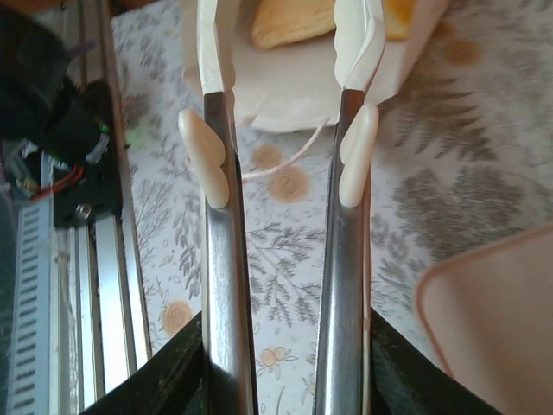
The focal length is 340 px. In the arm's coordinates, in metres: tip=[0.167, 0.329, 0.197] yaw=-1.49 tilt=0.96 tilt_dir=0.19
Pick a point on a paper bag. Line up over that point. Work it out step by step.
Paper bag: at (287, 88)
Spot straight below the gripper: (320, 363)
Error right in the picture ≈ -0.013 m
Error up in the picture ≈ 0.238 m
Picture right, in the arm's axes = (cos(yaw), sin(yaw)) = (cos(-1.49), sin(-1.49)) = (0.081, -0.997)
Picture up, in the arm's axes = (-sin(yaw), cos(yaw)) = (0.997, 0.081)
Move = error right · picture right + error up · picture up = -0.013 · (0.081, -0.997) + 0.238 · (0.997, 0.081) = (0.236, 0.032) m
Goal = tip + move = (0.167, 0.329) + (0.236, 0.032) = (0.403, 0.361) m
Length of the move = √(0.236² + 0.032²) = 0.238 m
Lined up to begin with (within 0.02 m)? 0.238 ≥ 0.02, so no
